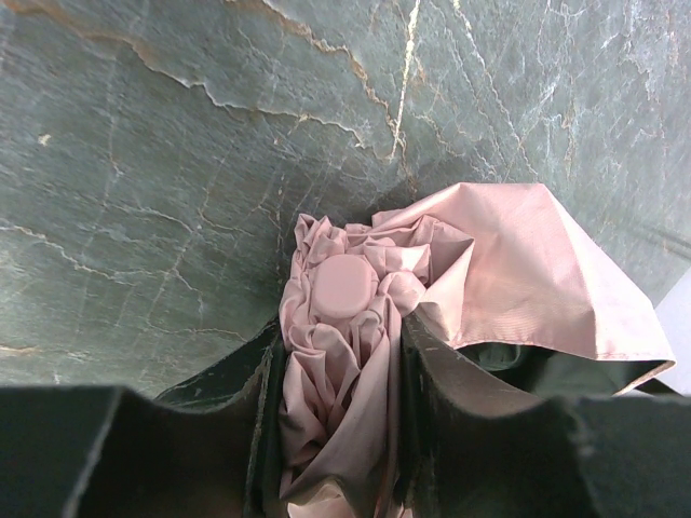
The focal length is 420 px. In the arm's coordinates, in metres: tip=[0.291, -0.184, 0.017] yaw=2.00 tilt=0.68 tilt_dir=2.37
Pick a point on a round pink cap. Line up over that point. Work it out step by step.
Round pink cap: pixel (341, 291)
Going straight down, the gripper lands at: (324, 295)
Gap right in the picture ~ -0.015 m (as if seen from straight overhead; perspective puts the point's pixel right of the landing spot)
Gap up in the picture ~ 0.032 m
Picture right, in the arm's axes = (cos(yaw), sin(yaw)) = (cos(2.00), sin(2.00)) = (-0.416, 0.909)
Picture up, in the arm's axes = (-sin(yaw), cos(yaw)) = (-0.909, -0.416)
Move = gap right * picture right + gap up * picture up = -0.015 * (-0.416, 0.909) + 0.032 * (-0.909, -0.416) = (-0.023, -0.027) m
New position = tip + move = (0.291, -0.184) + (-0.023, -0.027) = (0.268, -0.211) m
Length of the move = sqrt((-0.023)**2 + (-0.027)**2) = 0.035 m
Lined up to begin with (within 0.02 m)? 0.035 >= 0.02, so no
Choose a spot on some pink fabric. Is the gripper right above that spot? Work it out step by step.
Pink fabric: pixel (492, 263)
Going straight down, the gripper lands at: (324, 295)
Gap right in the picture ~ 0.037 m
Gap up in the picture ~ 0.024 m
Picture right, in the arm's axes = (cos(yaw), sin(yaw)) = (cos(2.00), sin(2.00)) = (-0.416, 0.909)
Picture up, in the arm's axes = (-sin(yaw), cos(yaw)) = (-0.909, -0.416)
Move = gap right * picture right + gap up * picture up = 0.037 * (-0.416, 0.909) + 0.024 * (-0.909, -0.416) = (-0.037, 0.024) m
New position = tip + move = (0.291, -0.184) + (-0.037, 0.024) = (0.254, -0.160) m
Length of the move = sqrt((-0.037)**2 + 0.024**2) = 0.044 m
Lined up (within 0.02 m)? 0.044 >= 0.02, so no
